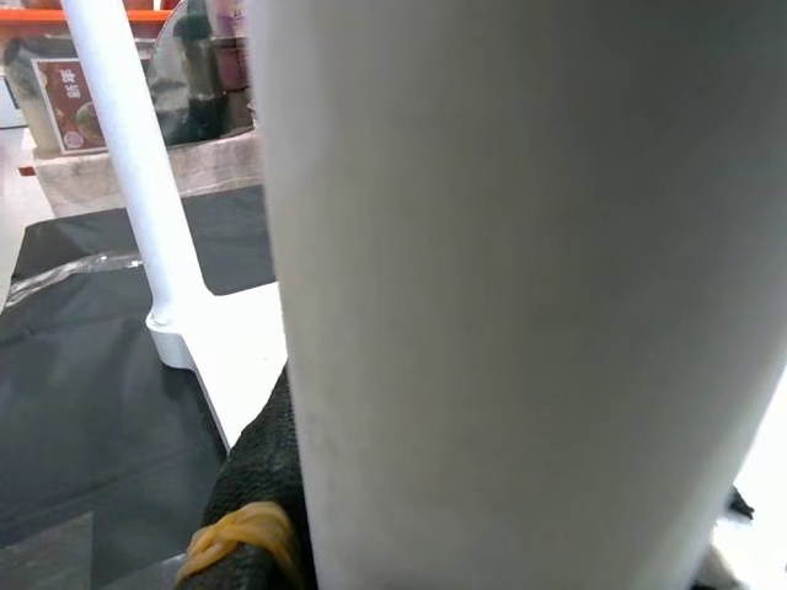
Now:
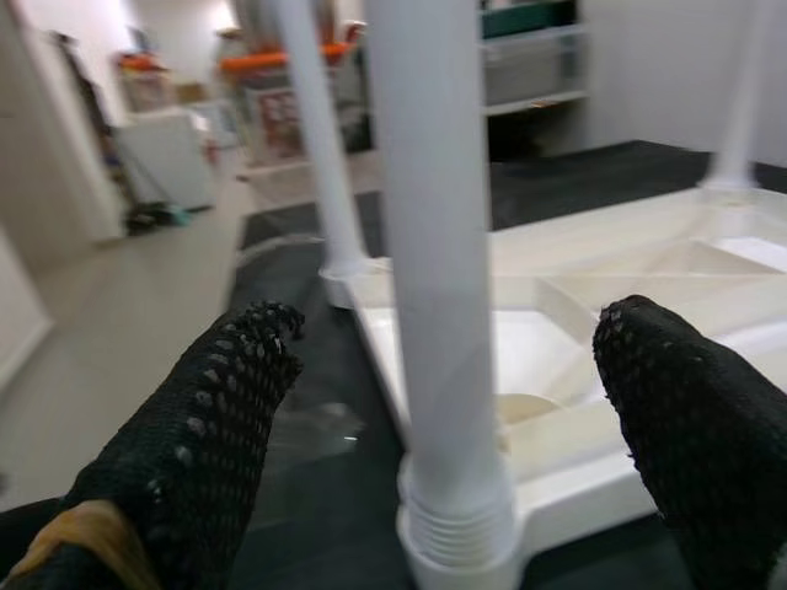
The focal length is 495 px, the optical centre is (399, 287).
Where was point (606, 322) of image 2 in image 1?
on the gripper
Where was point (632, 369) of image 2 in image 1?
on the gripper
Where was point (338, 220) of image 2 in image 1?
[167, 249]
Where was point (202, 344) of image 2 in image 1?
on the gripper
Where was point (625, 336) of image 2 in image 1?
on the gripper
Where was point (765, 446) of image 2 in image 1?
on the gripper
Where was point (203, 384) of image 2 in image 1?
on the gripper
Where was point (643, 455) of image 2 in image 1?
on the gripper
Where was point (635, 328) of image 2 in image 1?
on the gripper
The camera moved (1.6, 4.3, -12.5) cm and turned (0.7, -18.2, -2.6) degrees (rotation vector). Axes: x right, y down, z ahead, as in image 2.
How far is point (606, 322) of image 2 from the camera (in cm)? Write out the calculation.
Match in image 1: it moves with the camera, so can't triangulate
Estimated depth ≈ 9.6 cm
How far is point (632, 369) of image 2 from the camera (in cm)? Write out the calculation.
Match in image 1: it moves with the camera, so can't triangulate
Estimated depth ≈ 8.6 cm
